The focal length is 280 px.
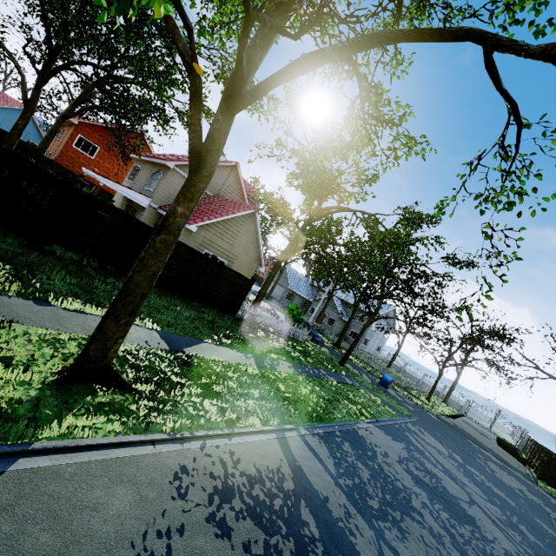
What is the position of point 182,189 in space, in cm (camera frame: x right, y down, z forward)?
(-172, -158, 498)

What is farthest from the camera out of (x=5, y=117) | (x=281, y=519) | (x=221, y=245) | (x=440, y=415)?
(x=5, y=117)

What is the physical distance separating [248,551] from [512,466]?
92.9 feet

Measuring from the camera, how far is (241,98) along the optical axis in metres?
4.83

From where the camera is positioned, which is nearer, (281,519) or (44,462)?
(44,462)

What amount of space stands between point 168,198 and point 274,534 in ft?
65.3

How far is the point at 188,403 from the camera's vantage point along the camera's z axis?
5.61 meters

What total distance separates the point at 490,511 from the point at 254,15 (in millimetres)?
15286

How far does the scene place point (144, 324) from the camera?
8.10m

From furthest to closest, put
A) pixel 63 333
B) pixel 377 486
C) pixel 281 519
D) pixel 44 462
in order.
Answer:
1. pixel 377 486
2. pixel 63 333
3. pixel 281 519
4. pixel 44 462

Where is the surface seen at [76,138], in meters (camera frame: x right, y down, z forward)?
(-20.05, -13.84, 27.59)

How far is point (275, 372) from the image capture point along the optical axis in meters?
10.8

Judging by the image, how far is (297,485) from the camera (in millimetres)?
5320

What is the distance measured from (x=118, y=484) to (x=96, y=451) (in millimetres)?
581

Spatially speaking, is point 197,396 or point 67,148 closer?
point 197,396

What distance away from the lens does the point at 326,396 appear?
11477mm

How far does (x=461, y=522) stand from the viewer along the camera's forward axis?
300 inches

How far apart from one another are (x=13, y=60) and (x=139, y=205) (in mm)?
8934

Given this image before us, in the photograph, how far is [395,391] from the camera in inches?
1010

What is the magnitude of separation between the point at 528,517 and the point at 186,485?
15.5 metres

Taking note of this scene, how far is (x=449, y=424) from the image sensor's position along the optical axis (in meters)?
24.5

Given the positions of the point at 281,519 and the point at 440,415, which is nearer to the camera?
the point at 281,519

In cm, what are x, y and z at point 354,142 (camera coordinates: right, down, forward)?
(192, -341, 702)
